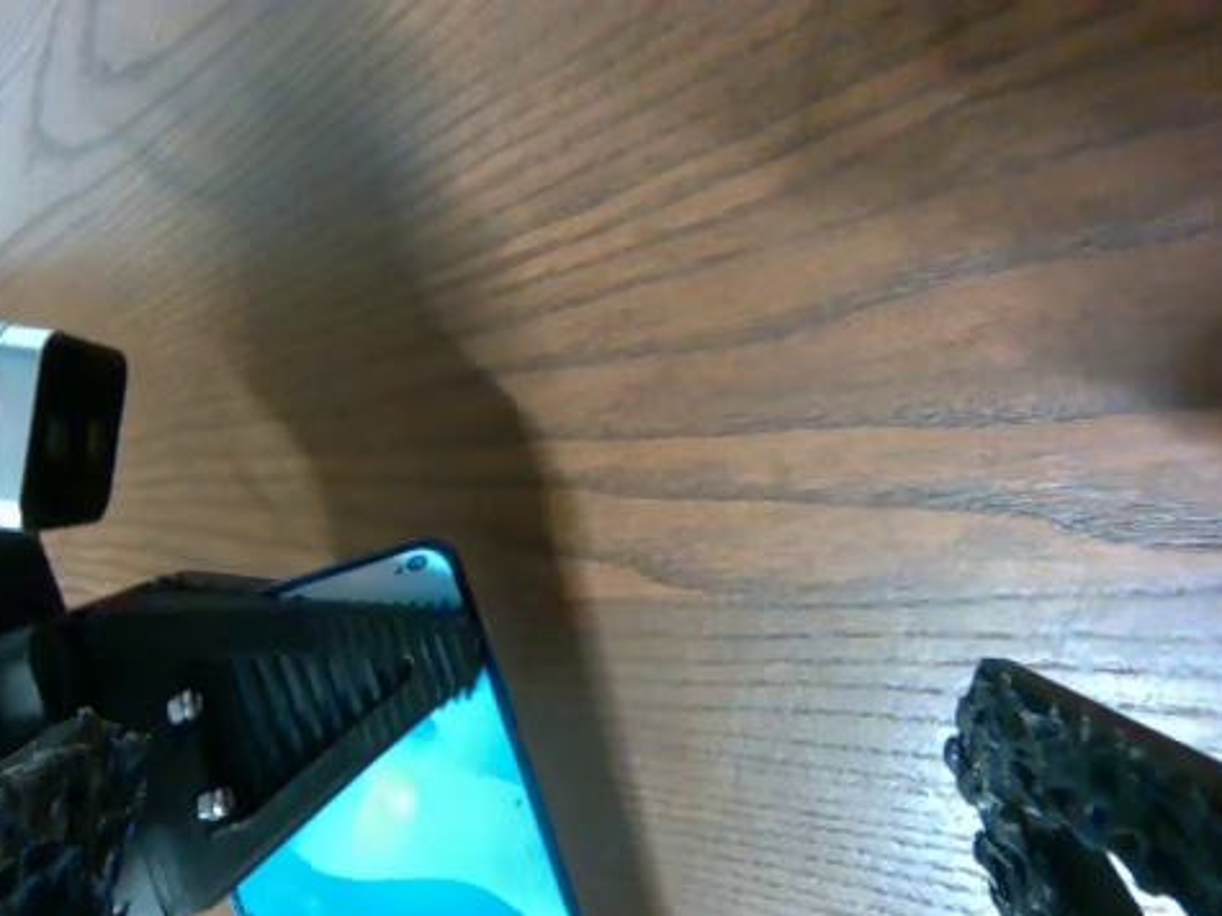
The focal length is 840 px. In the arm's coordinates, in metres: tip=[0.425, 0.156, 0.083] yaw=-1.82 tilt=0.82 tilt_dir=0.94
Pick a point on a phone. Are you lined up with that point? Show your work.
Phone: at (428, 850)
Where the gripper would land if lowered vertically: (854, 591)
Gap right in the picture ~ -0.080 m
Gap up in the picture ~ -0.072 m
Picture right, in the arm's axes = (cos(yaw), sin(yaw)) = (cos(-1.82), sin(-1.82)) = (-0.247, -0.969)
Picture up, in the arm's axes = (-sin(yaw), cos(yaw)) = (0.969, -0.247)
Move = gap right * picture right + gap up * picture up = -0.080 * (-0.247, -0.969) + (-0.072) * (0.969, -0.247) = (-0.050, 0.095) m
Target = tip + move = (0.425, 0.156) + (-0.050, 0.095) = (0.375, 0.251) m
Distance to move = sqrt((-0.050)**2 + 0.095**2) = 0.107 m
Lined up (within 0.02 m)? 0.107 >= 0.02, so no
